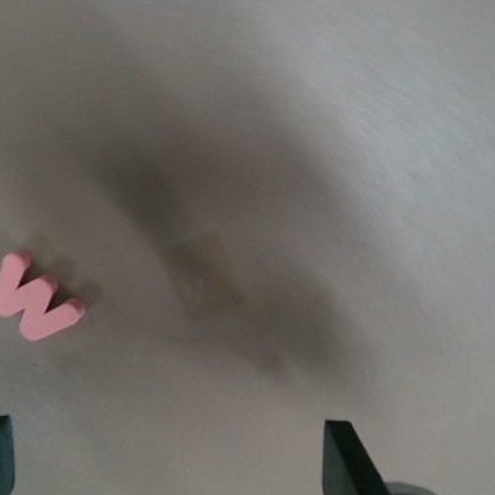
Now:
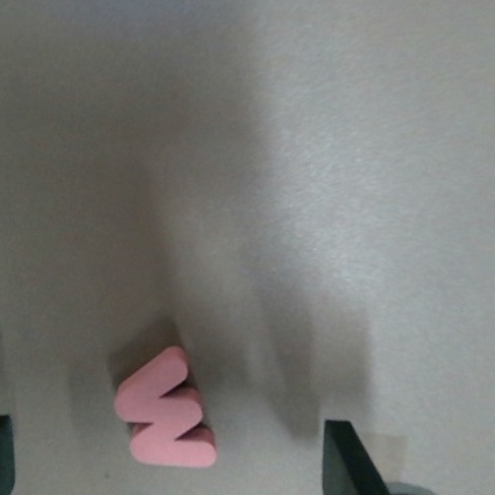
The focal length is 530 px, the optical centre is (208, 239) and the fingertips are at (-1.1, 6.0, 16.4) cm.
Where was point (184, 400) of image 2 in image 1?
[35, 283]
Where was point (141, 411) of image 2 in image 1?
[11, 302]
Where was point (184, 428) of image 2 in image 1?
[45, 303]
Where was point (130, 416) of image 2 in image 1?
[6, 310]
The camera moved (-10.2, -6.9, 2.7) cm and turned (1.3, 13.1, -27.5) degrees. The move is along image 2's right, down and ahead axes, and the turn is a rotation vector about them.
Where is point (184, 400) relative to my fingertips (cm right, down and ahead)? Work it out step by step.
Same point in image 1: (35, 283)
Lens distortion: small
Corrected for the turn = (35, 283) rotated by (-1.3, -13.1, 27.5) degrees = (-112, 175)
Shift in x = -112 - 184 = -296 px
Pixels from centre = -112 - 208 = -320 px
Depth = (focal length * move right - pixels from centre * move ahead) / shift = (530 * (-10.2) - (-320) * 2.7) / (-296) = (-5406 - (-864)) / (-296) = -4542 / (-296) = 15.3 cm
Right of the camera = (x - centre x) * depth / focal length = (184 - 208) * 15.3 / 530 = -0.7 cm
Down from the camera = (y - centre y) * depth / focal length = (400 - 239) * 15.3 / 530 = 4.6 cm
From the fingertips = (right, down, depth) - fingertips = (-0.7, 4.6, 15.3) - (-1.1, 6.0, 16.4) = (0.4, -1.4, -1.1) cm
Between the fingers? maybe
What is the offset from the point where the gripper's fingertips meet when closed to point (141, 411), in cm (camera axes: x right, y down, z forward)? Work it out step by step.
Same point in image 1: (11, 302)
Lens distortion: small
Corrected for the turn = (11, 302) rotated by (-1.3, -13.1, 27.5) degrees = (-150, 181)
Shift in x = -150 - 141 = -291 px
Pixels from centre = -150 - 208 = -358 px
Depth = (focal length * move right - pixels from centre * move ahead) / shift = (530 * (-10.2) - (-358) * 2.7) / (-291) = (-5406 - (-966.6)) / (-291) = -4439.4 / (-291) = 15.3 cm
Right of the camera = (x - centre x) * depth / focal length = (141 - 208) * 15.3 / 530 = -1.9 cm
Down from the camera = (y - centre y) * depth / focal length = (411 - 239) * 15.3 / 530 = 5.0 cm
From the fingertips = (right, down, depth) - fingertips = (-1.9, 5.0, 15.3) - (-1.1, 6.0, 16.4) = (-0.8, -1.0, -1.1) cm
Between the fingers? maybe
